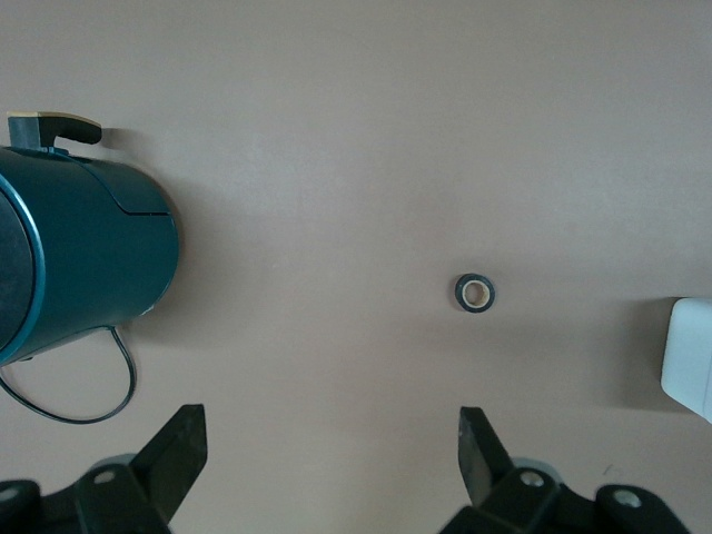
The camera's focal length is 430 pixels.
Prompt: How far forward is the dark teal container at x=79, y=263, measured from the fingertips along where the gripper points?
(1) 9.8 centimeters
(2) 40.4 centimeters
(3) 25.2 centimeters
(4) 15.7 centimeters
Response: 3

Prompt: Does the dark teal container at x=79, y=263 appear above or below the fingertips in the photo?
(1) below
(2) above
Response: 2

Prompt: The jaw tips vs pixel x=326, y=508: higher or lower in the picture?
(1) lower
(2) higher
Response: 2

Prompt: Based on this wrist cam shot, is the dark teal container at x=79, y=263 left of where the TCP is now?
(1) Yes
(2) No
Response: 1

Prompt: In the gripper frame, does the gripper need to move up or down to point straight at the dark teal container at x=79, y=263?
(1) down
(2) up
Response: 2

